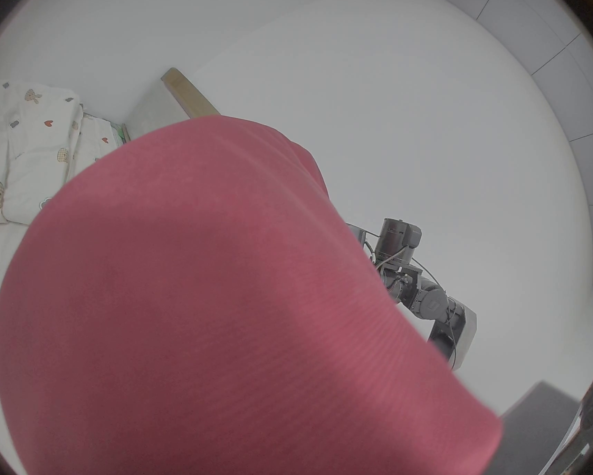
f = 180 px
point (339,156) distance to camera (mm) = 614
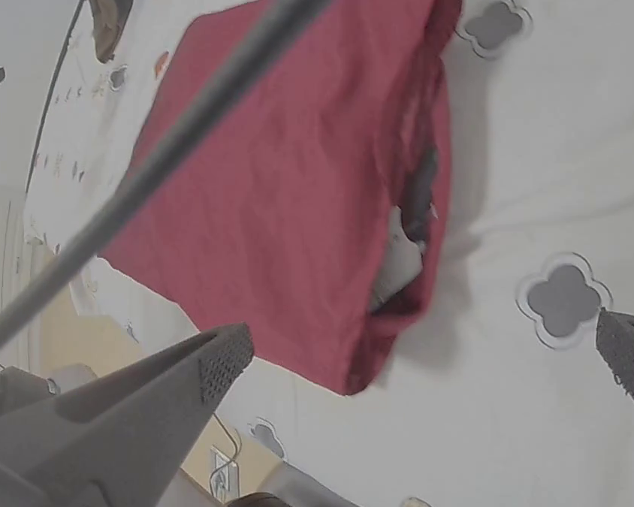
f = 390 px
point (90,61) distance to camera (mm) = 798
